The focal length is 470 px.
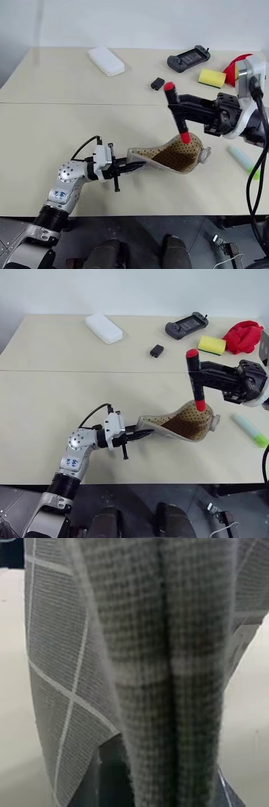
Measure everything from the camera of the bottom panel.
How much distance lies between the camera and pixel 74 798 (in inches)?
2.84

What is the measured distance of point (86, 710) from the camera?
11.3 centimetres

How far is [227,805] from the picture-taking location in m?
0.07

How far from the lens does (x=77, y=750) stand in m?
0.12
